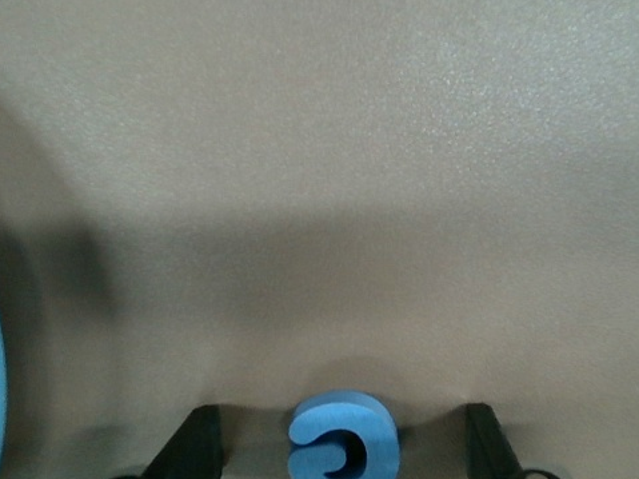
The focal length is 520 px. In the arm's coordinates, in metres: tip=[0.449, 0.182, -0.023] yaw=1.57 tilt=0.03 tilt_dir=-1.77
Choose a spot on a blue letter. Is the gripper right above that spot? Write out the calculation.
Blue letter: at (343, 448)
Spot straight below the gripper: (342, 422)
Gap right in the image ≈ 0.002 m
Gap up in the image ≈ 0.003 m
Image right, in the arm's axes = (cos(yaw), sin(yaw)) = (cos(1.57), sin(1.57)) = (0.001, 1.000)
Image up, in the arm's axes = (-sin(yaw), cos(yaw)) = (-1.000, 0.001)
Move = gap right · image right + gap up · image up = 0.002 · (0.001, 1.000) + 0.003 · (-1.000, 0.001) = (-0.003, 0.002) m
Target = tip + move = (0.449, 0.182) + (-0.003, 0.002) = (0.446, 0.184) m
Distance to move = √((-0.003)² + 0.002²) = 0.004 m
Lined up (within 0.02 m)? 0.004 < 0.02, so yes
